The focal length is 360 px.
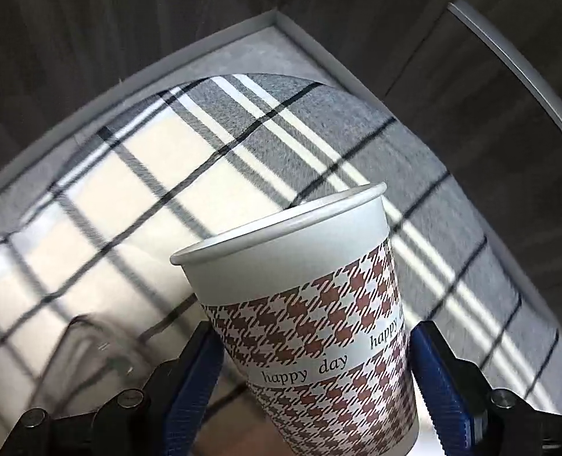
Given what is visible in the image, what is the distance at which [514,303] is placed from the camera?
9.80 inches

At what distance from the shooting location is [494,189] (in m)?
0.659

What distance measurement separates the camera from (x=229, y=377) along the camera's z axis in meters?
0.207

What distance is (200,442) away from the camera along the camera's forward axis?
0.621 feet

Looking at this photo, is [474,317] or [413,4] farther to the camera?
[413,4]

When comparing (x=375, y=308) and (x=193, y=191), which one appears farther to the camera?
(x=193, y=191)

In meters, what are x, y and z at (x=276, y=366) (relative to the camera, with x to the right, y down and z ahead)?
(-0.002, 0.037, 0.090)

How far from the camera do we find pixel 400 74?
0.682 m

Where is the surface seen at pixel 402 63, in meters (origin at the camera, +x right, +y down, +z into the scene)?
(0.245, -0.345, 0.657)

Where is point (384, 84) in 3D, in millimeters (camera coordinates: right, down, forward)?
(228, -327, 739)

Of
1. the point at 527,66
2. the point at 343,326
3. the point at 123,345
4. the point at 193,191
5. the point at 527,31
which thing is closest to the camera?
the point at 343,326

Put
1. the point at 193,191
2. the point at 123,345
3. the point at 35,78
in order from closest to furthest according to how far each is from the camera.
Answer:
the point at 123,345, the point at 193,191, the point at 35,78

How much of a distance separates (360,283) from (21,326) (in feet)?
0.746

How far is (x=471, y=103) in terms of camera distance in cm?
58.3

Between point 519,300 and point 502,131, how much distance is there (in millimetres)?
449

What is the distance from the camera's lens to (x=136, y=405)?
0.233ft

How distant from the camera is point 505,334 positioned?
0.239 m

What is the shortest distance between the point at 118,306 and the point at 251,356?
149 mm

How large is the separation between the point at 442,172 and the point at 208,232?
0.635 feet

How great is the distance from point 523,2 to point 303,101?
43.8cm

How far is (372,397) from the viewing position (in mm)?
92

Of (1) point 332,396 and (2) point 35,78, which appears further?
(2) point 35,78

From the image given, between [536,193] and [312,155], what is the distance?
1.863 feet
